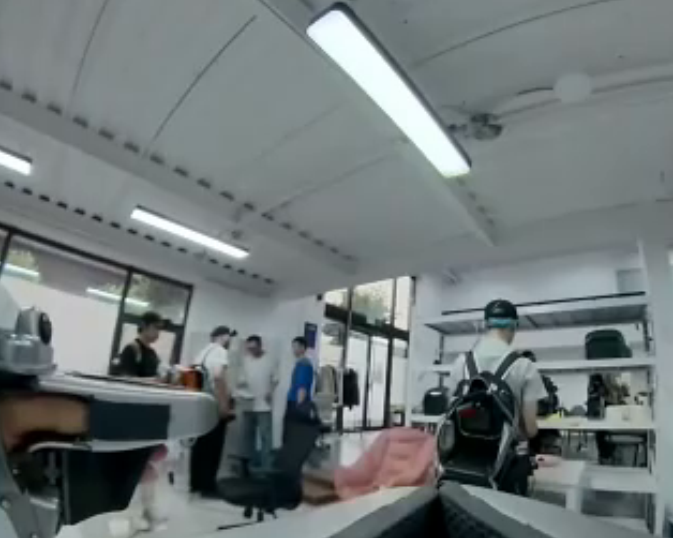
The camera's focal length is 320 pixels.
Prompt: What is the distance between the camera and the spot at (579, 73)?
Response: 111.4 centimeters.

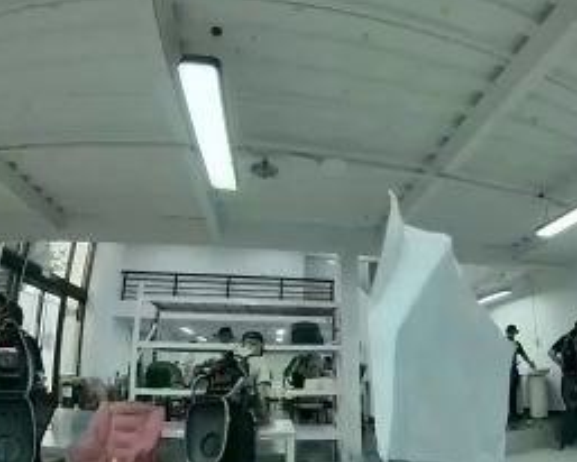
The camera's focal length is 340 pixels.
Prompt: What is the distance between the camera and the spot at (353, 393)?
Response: 314.7 centimeters.

